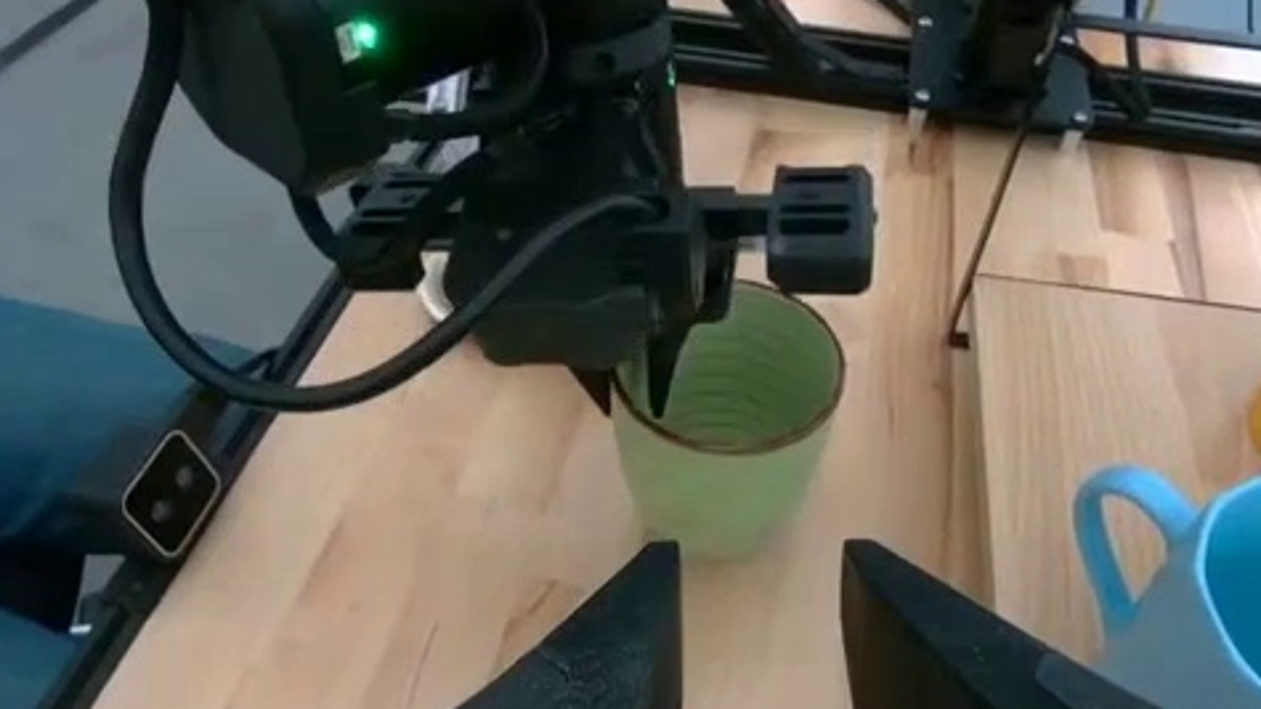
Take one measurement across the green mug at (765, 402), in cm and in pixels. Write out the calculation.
Real span ≈ 10.2 cm
Edges: (632, 499), (841, 349)
Apparent span = √((841 − 632)² + (499 − 349)²) = 257 px
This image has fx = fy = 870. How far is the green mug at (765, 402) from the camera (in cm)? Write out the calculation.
Distance from the camera = focal length × real span / apparent span = 870 × 10.2 / 257 = 34.5 cm
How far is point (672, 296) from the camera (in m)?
0.248
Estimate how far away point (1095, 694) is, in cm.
6.7
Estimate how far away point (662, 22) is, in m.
0.250
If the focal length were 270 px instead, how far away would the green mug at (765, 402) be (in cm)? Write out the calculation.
Distance from the camera = focal length × real span / apparent span = 270 × 10.2 / 257 = 10.7 cm
